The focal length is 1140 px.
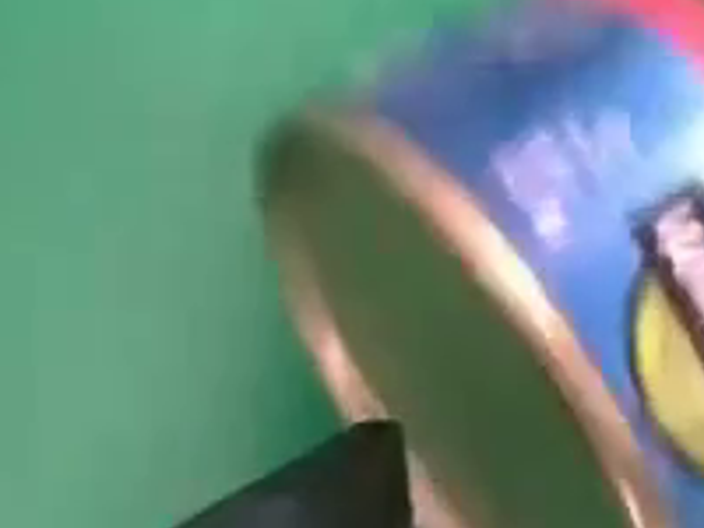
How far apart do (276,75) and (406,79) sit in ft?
0.30

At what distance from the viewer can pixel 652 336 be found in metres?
0.10

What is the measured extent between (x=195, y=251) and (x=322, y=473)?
0.310ft

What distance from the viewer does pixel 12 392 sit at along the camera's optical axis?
6.71 inches

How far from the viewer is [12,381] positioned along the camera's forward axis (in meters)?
0.17

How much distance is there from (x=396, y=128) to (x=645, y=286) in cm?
2.8

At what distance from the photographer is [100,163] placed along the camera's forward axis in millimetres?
191

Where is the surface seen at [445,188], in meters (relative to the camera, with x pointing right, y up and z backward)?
(0.008, 0.007, -0.101)

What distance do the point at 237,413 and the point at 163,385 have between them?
0.44 inches

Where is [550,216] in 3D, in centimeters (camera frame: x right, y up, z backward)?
(1.7, 0.4, -9.8)

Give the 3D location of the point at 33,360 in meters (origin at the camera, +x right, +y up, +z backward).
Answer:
(-0.043, -0.014, -0.173)

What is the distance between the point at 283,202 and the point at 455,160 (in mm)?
37

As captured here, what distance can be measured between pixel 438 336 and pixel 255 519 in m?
0.03

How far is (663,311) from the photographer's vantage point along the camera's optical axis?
0.10 meters

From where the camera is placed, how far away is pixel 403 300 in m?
0.12

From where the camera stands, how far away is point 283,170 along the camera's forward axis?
5.10 inches

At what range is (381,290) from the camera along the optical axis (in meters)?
0.12

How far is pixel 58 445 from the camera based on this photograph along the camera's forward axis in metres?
0.17
